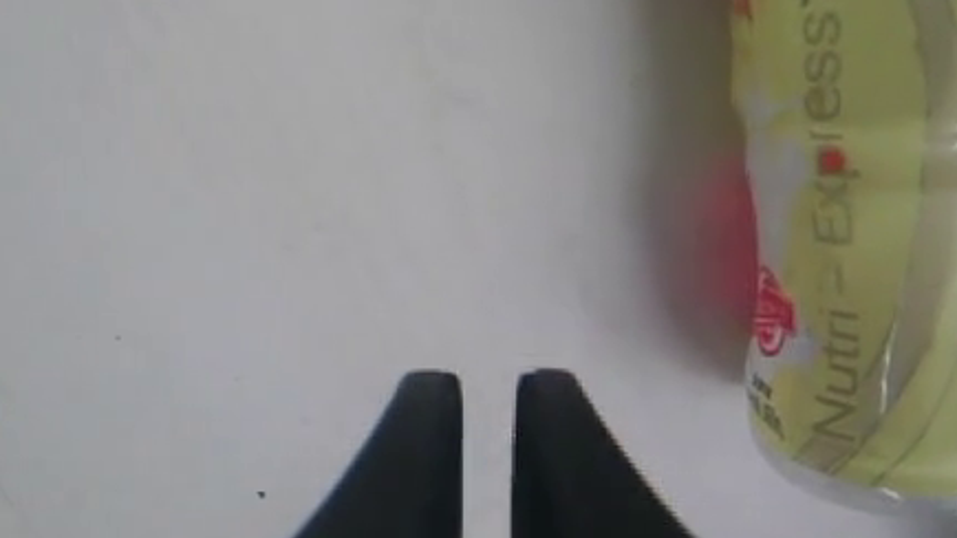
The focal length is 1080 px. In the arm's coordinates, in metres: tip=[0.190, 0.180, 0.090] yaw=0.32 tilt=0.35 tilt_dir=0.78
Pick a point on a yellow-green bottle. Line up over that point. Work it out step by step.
Yellow-green bottle: pixel (896, 84)
Spot straight below the gripper: (316, 208)
Gap right in the image ≈ 0.094 m
Gap up in the image ≈ 0.031 m
Image right, in the arm's axes = (cos(yaw), sin(yaw)) = (cos(0.32), sin(0.32)) = (0.949, 0.315)
Image up, in the arm's axes = (-sin(yaw), cos(yaw)) = (-0.315, 0.949)
Move = gap right × image right + gap up × image up = 0.094 × (0.949, 0.315) + 0.031 × (-0.315, 0.949) = (0.079, 0.059) m
Goal = tip + move = (0.190, 0.180) + (0.079, 0.059) = (0.269, 0.239) m
Distance to move = √(0.079² + 0.059²) = 0.099 m
Lined up to begin with (within 0.02 m)? 0.099 ≥ 0.02, so no
